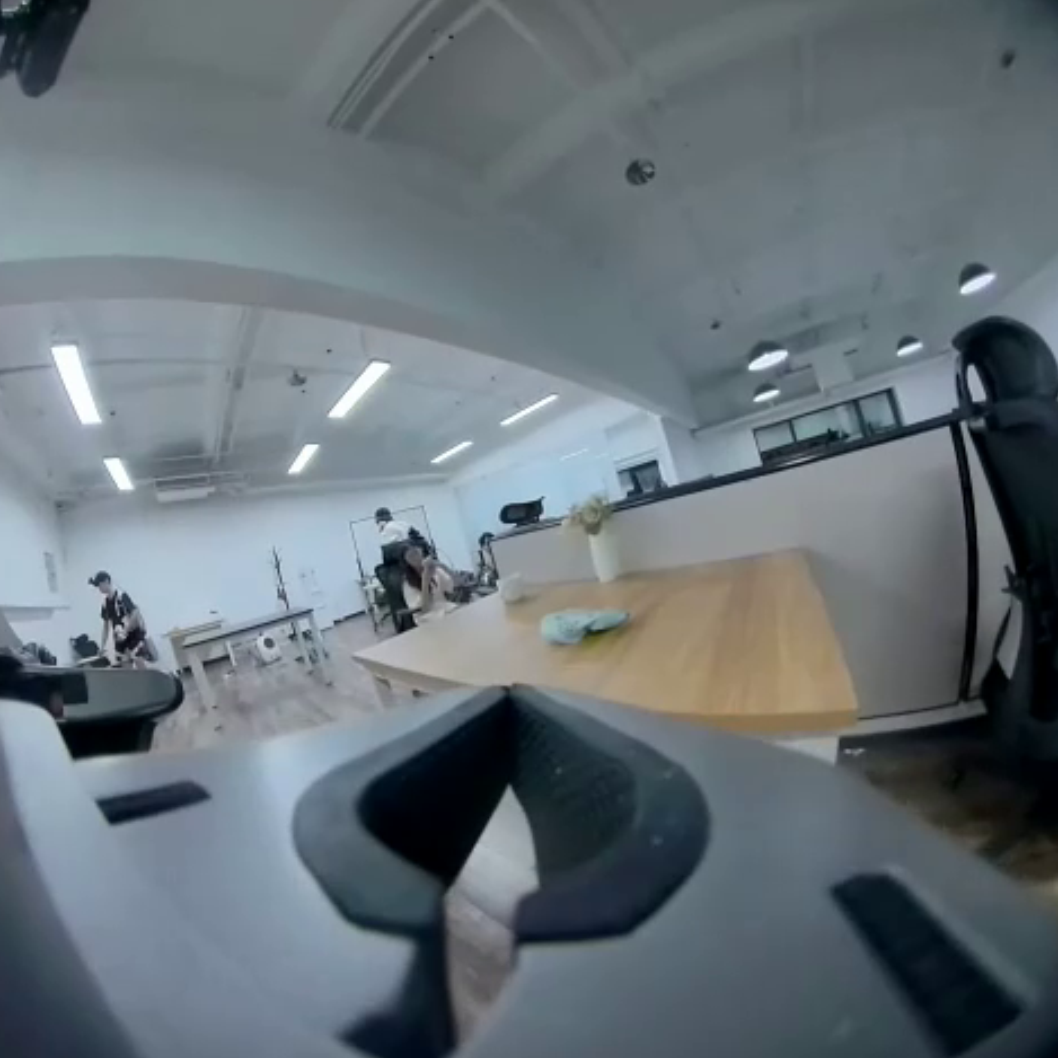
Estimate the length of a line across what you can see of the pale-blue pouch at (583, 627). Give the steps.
Real size ≈ 16.0 cm
Edge pixels: (542, 627), (616, 627)
Apparent size = 616 - 542 = 74 px
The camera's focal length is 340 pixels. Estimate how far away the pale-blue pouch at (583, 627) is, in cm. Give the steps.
Depth = focal length · real size / apparent size = 340 · 16.0 / 74 = 73.5 cm
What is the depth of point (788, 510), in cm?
82.5
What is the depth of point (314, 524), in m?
5.40
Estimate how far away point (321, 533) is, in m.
5.45
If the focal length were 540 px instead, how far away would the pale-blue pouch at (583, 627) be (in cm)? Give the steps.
Depth = focal length · real size / apparent size = 540 · 16.0 / 74 = 116.8 cm
